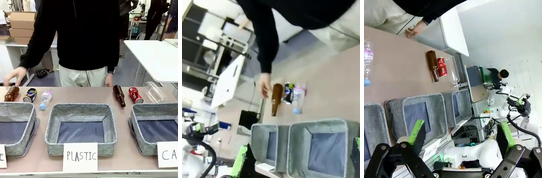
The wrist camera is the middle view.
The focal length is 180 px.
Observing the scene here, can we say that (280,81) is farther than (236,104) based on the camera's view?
No

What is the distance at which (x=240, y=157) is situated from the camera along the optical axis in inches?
4.90

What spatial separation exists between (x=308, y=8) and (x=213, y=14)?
4886 millimetres

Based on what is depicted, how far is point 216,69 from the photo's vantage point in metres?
4.905

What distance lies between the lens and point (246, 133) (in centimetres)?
208.7

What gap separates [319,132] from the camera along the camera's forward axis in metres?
0.697

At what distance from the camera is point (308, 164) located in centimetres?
70.0

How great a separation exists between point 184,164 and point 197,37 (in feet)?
16.386

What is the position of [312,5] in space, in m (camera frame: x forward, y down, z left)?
(0.650, -0.326, -0.151)

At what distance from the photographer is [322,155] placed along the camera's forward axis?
0.651 metres

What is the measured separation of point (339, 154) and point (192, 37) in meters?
5.377

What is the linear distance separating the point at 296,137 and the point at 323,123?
6.30 inches

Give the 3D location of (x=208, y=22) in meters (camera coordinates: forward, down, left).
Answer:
(4.771, -1.879, 1.786)

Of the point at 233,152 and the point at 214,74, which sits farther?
the point at 214,74

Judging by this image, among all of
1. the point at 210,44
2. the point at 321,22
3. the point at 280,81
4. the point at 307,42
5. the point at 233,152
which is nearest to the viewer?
the point at 321,22

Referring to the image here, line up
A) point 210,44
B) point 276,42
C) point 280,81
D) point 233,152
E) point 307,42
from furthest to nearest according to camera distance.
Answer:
1. point 210,44
2. point 307,42
3. point 233,152
4. point 280,81
5. point 276,42

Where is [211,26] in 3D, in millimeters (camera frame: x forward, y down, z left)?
(4803, -1760, 1691)

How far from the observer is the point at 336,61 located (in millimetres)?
751

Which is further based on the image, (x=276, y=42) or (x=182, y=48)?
(x=182, y=48)

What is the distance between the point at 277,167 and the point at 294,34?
2.588 m

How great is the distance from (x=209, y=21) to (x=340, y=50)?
15.558ft

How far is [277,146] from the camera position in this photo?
765 mm

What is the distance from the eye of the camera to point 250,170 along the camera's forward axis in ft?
0.405
